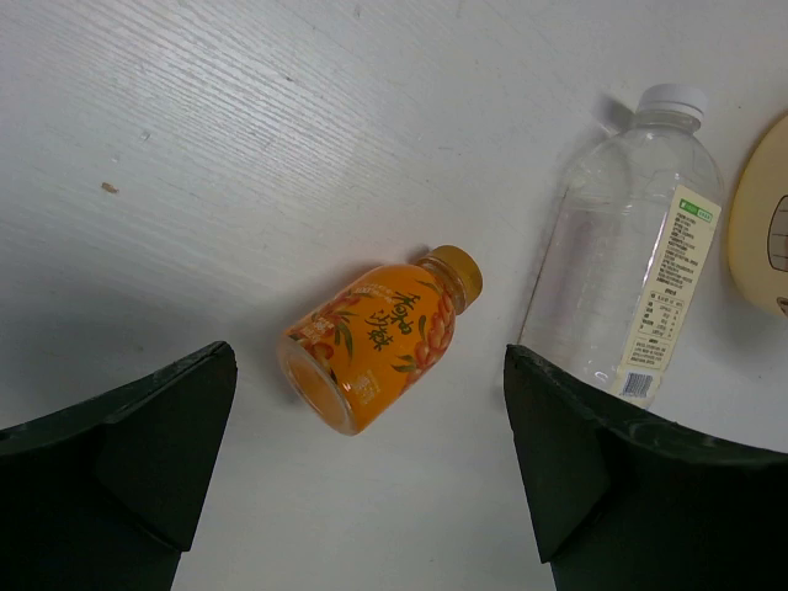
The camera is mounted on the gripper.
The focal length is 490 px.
Q1. Seen from the camera, is the motion left or right when the hand shifts sideways from where the pale-label bottle near x=633, y=246 is to where the short orange bottle near x=377, y=339 is?
A1. left

Q2. If a spotlight crossed the photo starting at the right edge, would it light the pale-label bottle near x=633, y=246 after or before lighting the centre?
A2. before

Q3. Reading the photo as a north-up map, which of the short orange bottle near x=377, y=339 or the pale-label bottle near x=633, y=246 would you reach first when walking in from its northern edge?
A3. the pale-label bottle

